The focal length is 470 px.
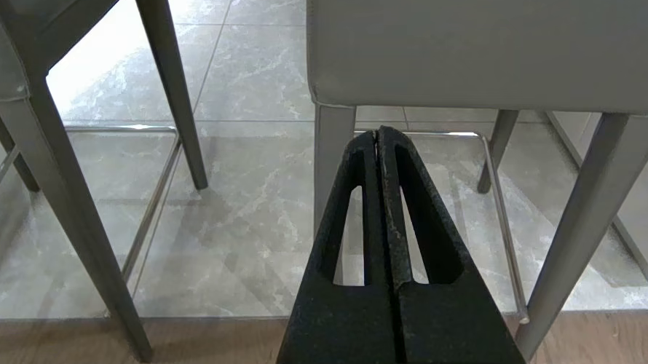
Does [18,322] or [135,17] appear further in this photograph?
[135,17]

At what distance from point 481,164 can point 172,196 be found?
75.4 centimetres

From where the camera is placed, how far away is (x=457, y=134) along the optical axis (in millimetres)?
1100

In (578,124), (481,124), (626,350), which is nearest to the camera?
(626,350)

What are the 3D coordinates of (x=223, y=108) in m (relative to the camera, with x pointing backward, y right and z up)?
(-1.334, -0.284, 0.210)

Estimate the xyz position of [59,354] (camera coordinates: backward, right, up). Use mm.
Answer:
(-826, -450, -293)

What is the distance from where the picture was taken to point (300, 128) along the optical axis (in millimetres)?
1271

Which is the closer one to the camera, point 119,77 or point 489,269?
point 489,269

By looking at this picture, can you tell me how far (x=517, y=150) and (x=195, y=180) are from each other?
0.814 m

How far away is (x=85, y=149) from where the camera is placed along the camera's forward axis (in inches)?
47.28

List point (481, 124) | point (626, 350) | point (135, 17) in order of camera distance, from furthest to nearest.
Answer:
point (135, 17) → point (481, 124) → point (626, 350)

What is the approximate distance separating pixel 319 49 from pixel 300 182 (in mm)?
715

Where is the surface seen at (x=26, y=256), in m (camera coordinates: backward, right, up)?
(-0.965, -0.595, -0.149)

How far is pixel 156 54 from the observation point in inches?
32.96

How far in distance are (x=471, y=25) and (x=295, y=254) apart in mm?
673

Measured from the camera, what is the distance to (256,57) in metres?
1.532

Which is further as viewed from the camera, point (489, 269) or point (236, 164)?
point (236, 164)

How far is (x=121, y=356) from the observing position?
82.4 centimetres

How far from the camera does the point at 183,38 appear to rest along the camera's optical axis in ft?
5.316

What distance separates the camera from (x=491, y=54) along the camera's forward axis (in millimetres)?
414

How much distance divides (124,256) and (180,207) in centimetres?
15.7

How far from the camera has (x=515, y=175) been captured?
1146 millimetres

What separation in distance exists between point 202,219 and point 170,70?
334mm
